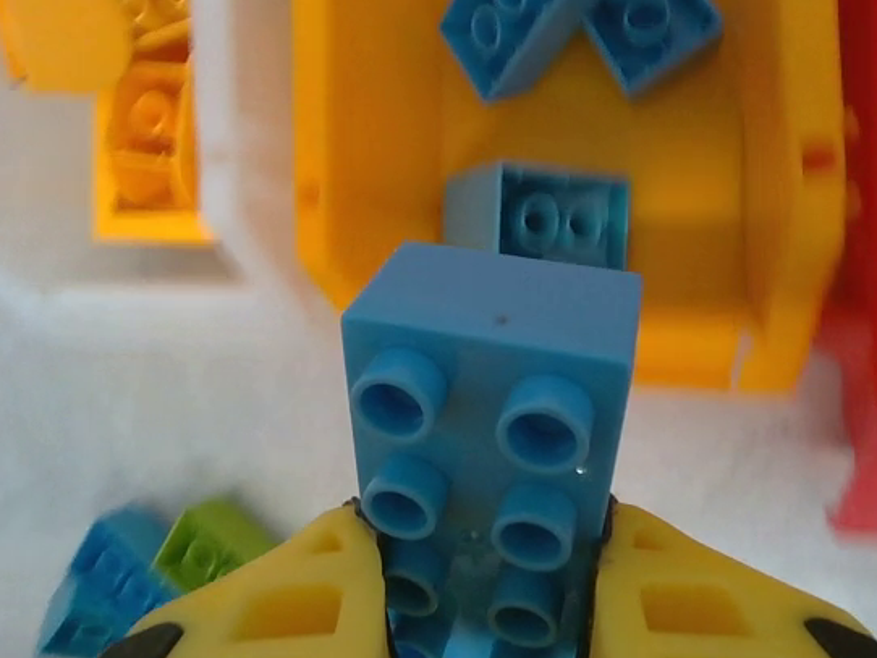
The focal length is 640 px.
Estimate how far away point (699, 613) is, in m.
0.069
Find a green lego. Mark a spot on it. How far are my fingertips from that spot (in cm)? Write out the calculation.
Where the fingertips would meet: pixel (488, 552), depth ≈ 9.3 cm
Green lego: pixel (214, 537), depth ≈ 24.1 cm
Forward = object depth − fingertip depth = 24.1 − 9.3 = 14.8 cm
Right of the fingertips ≈ -10.2 cm
Down from the fingertips ≈ 5.1 cm
Distance = √(forward² + right² + down²) = √(14.8² + (-10.2)² + 5.1²) = 18.7 cm
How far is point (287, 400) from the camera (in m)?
0.251
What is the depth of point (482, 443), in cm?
7.3
